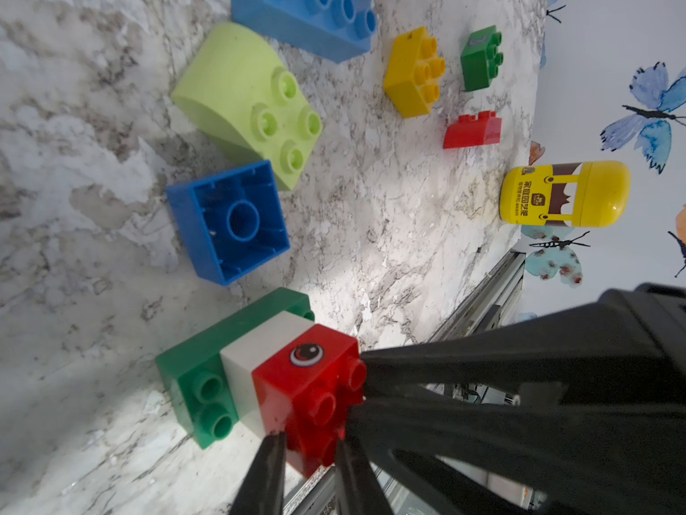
so is the upturned blue brick at (228,222) left of the tool tip or what
yes
Should the end effector go left or right so it's aligned with the white brick at (244,371)? Answer in a sentence.
I'd say left.
Relative to the gripper, where exactly is the long green brick at (196,365): left/right, above/below, ahead/behind (centimeters)? Answer in a sentence.
Head 3.8cm left, 1.5cm up and 1.8cm forward.
What's the approach-axis offset to the upturned blue brick at (228,222) from the fingertips (centimeters)? Tell me briefly.
Estimated 3.5cm.
To center the red eye-printed brick at (304,389) on the gripper's axis, what sideways and vertical motion is required (centimeters)? Answer in a sentence.
Correction is 0.0cm left and 2.3cm up.
Tell me the distance from the camera to the white brick at (244,371). Measure in centimeters. Tell me briefly.
9.8cm, roughly.
As the gripper's camera sees it, which way, up or down, to aim at the white brick at (244,371)? Answer in a sentence.
Move the hand up.
